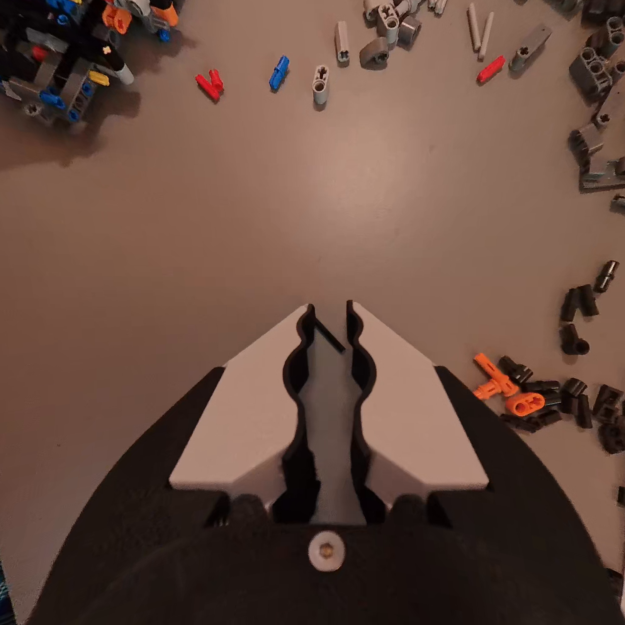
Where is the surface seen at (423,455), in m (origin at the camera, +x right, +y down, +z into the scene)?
(0.025, 0.032, 0.065)

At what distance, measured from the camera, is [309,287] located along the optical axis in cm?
16.8

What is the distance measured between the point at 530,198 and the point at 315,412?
15.8 centimetres

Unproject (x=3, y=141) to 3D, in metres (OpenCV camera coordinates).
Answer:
(-0.175, -0.095, 0.197)

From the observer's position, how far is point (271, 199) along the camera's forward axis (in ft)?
0.580

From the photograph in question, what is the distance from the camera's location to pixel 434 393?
0.268ft

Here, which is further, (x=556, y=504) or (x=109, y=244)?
(x=109, y=244)

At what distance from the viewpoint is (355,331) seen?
4.89 inches

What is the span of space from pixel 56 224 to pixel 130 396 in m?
0.106

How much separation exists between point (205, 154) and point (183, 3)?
0.090 meters

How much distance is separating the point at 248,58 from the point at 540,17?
0.160 metres

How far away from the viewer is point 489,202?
0.163 metres

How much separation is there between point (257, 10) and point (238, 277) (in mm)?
152

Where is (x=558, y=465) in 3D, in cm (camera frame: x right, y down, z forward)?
(12.2, 7.7, 14.1)

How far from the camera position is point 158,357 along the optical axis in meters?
0.171

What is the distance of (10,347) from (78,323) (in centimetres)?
4.0

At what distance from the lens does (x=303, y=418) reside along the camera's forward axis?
0.076 m

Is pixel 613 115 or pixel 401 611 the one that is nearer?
pixel 401 611

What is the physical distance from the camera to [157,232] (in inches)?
7.12

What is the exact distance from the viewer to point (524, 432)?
0.145m
